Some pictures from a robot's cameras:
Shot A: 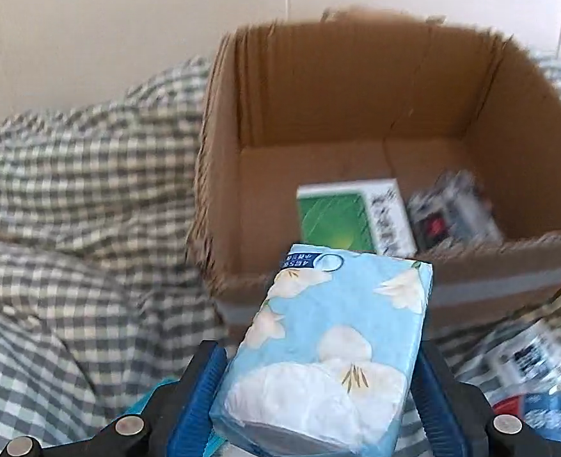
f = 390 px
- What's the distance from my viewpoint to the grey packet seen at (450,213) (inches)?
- 12.4 inches
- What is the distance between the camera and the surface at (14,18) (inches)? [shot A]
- 14.7 inches
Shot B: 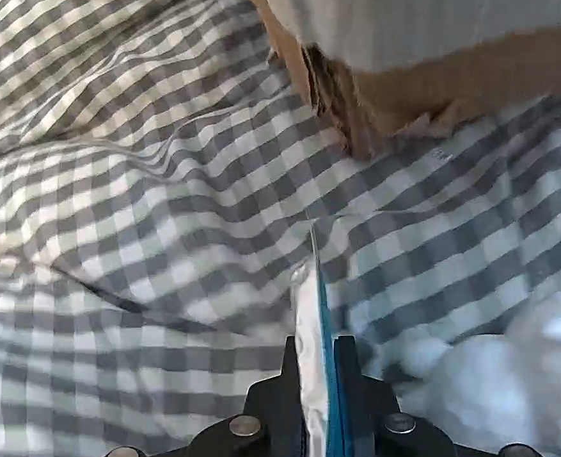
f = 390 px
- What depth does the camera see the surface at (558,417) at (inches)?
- 3.0 inches
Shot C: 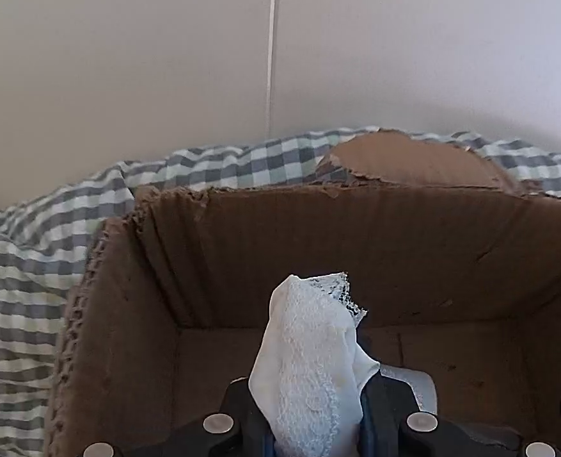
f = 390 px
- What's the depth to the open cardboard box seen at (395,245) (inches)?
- 7.0 inches
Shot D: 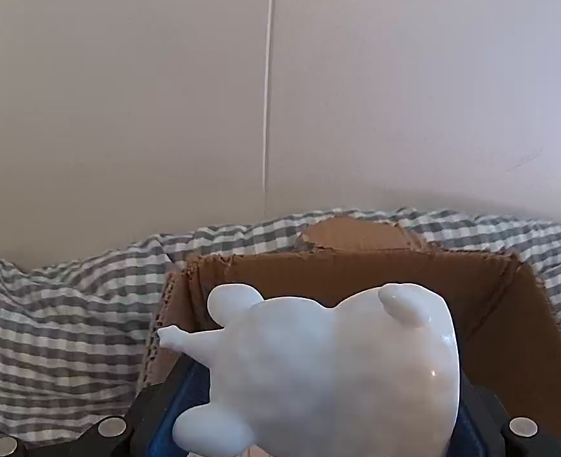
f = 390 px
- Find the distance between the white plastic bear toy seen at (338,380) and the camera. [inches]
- 3.0 inches
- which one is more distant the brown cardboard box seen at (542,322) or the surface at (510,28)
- The surface at (510,28)
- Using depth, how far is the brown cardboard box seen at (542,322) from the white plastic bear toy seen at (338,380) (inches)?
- 9.4 inches
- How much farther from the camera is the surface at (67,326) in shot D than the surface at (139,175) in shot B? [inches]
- 5.7 inches
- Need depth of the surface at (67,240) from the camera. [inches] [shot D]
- 16.2 inches
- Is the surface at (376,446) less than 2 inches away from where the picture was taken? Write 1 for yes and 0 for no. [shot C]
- 0
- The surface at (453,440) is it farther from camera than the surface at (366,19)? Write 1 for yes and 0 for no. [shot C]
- 0
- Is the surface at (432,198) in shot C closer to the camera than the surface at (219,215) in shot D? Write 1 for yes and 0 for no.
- 1
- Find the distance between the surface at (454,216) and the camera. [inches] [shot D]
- 14.0 inches
